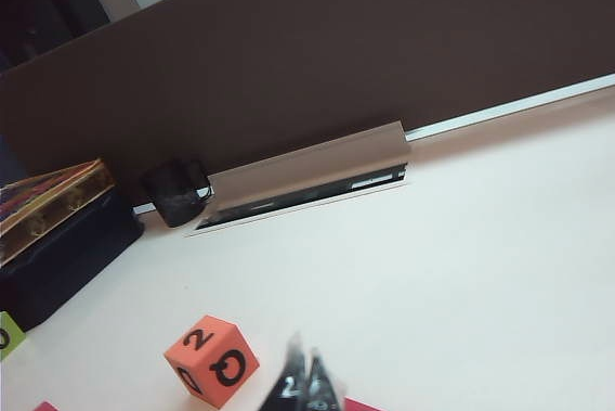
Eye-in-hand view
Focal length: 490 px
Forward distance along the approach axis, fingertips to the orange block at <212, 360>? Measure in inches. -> Roughly 8.5 inches.
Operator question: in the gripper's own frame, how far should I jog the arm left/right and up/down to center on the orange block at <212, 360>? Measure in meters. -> 0.117 meters to the left / 0.277 meters down.
